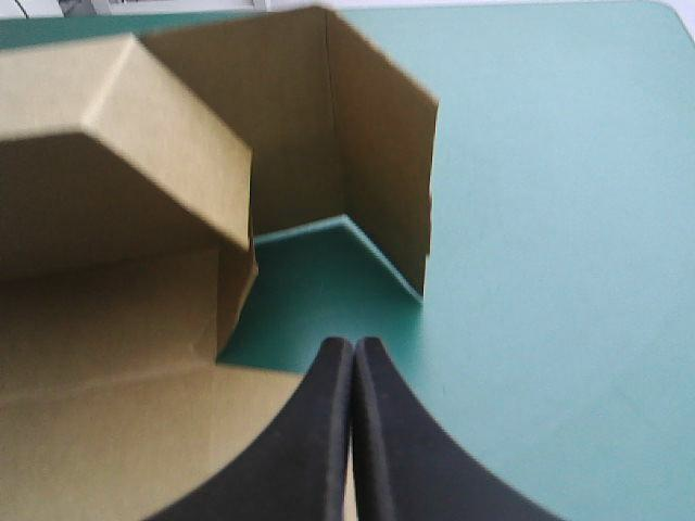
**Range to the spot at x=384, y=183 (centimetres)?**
32.9 cm

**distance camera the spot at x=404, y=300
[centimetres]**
36.3 cm

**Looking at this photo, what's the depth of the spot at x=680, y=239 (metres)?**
0.374 m

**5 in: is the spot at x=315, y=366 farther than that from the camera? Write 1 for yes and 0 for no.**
0

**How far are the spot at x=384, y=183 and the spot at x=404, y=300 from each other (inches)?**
3.3 in

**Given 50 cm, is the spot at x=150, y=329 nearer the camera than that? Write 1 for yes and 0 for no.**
1

